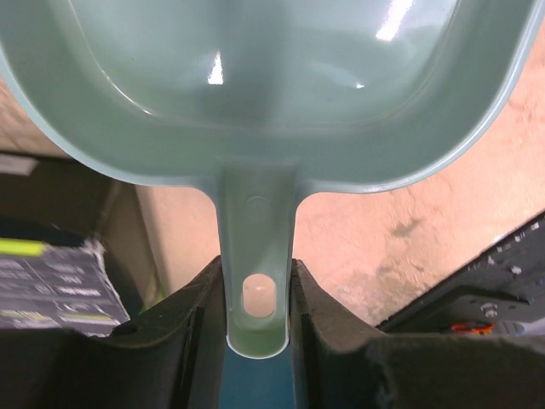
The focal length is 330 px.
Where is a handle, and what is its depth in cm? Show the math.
Position in the image: (256, 200)
Edges: (222, 261), (290, 261)
Span in the image = 290 - 222 = 68 px
Physical span ≈ 2.5 cm
Depth = focal length · physical span / span in the image = 330 · 2.5 / 68 = 12.1 cm
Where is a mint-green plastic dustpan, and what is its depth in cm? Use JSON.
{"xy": [267, 104], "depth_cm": 13.3}
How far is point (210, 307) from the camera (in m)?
0.09
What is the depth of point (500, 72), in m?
0.09
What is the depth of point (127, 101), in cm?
13.0
